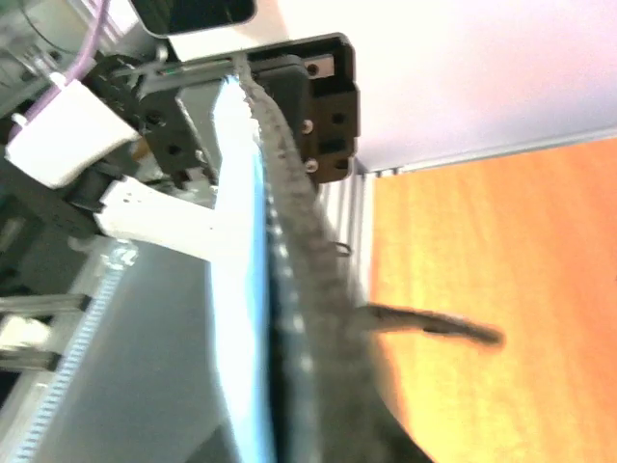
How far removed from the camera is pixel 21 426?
60.6 cm

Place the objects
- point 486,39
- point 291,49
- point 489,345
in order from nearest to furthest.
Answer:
1. point 291,49
2. point 489,345
3. point 486,39

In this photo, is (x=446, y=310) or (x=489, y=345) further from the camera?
(x=446, y=310)

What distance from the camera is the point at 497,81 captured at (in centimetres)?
57.0

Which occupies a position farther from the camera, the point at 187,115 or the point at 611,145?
the point at 611,145

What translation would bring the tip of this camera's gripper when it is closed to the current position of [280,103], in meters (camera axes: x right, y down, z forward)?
(-0.011, -0.083, 0.053)

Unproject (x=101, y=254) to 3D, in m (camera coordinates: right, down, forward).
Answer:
(-0.418, 0.052, 0.772)

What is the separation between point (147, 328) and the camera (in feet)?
2.091

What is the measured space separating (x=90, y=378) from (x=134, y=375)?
94 millimetres

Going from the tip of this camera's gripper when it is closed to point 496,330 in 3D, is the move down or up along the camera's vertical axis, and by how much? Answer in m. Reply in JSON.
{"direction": "down", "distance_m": 0.084}

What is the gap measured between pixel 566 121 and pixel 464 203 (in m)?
0.231

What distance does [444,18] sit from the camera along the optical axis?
1.682ft

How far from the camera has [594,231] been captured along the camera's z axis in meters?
0.467

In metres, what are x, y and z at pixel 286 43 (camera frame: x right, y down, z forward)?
(-0.008, -0.083, 0.169)

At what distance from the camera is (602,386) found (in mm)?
371

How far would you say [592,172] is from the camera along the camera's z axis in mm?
517

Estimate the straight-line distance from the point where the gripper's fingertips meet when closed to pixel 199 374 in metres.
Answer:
0.507

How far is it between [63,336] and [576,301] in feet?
2.690

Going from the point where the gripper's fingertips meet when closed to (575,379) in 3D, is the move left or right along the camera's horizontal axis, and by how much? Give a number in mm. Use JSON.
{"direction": "right", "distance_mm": 274}

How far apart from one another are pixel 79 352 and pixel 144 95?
2.185ft

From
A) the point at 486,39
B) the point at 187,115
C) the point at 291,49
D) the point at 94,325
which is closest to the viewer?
the point at 187,115

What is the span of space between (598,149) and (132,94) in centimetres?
60.5

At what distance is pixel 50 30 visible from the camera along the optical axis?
2.213 feet

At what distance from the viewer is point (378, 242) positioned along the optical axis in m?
0.579

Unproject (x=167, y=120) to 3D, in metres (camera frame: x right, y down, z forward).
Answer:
(-0.059, -0.046, 0.162)

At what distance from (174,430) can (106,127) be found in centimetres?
40.4

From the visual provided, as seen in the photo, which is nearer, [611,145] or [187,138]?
[187,138]
